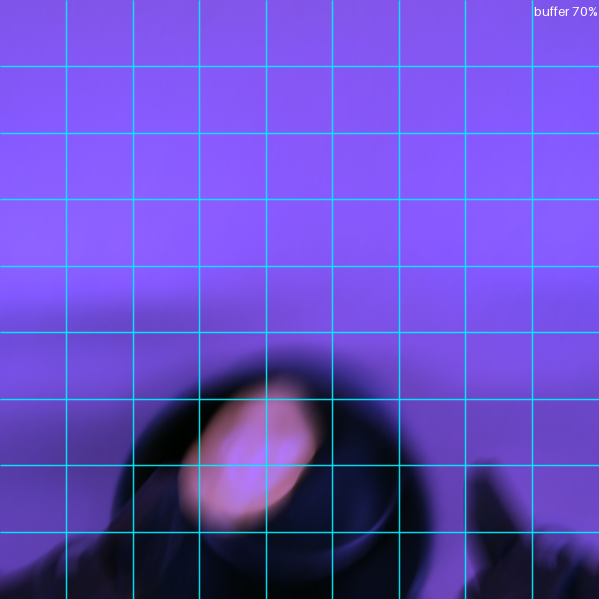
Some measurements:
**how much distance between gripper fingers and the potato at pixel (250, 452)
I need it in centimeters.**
Approximately 11.8 centimeters

